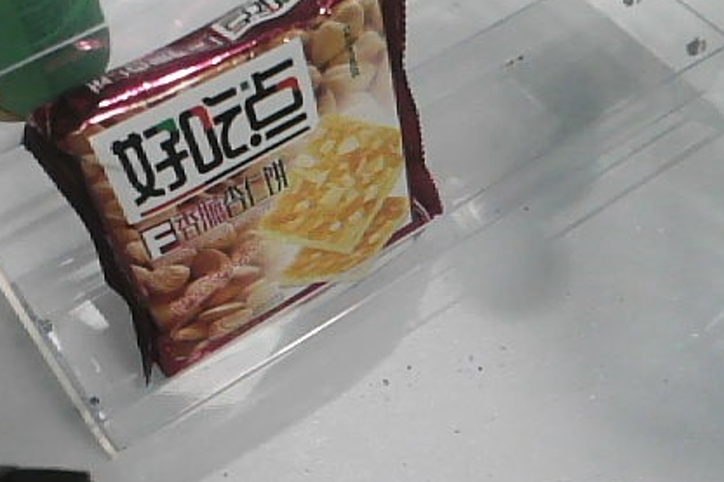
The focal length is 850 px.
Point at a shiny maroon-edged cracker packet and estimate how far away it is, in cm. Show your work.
Pixel: (239, 169)
Edges: (97, 244), (406, 84)
Apparent size = sqrt((406 - 97)**2 + (244 - 84)**2) = 348 px
Physical size ~ 13.2 cm
Distance from the camera = focal length * physical size / apparent size = 850 * 13.2 / 348 = 32.2 cm
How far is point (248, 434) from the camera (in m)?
0.350
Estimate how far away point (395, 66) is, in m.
0.324
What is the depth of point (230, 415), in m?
0.354
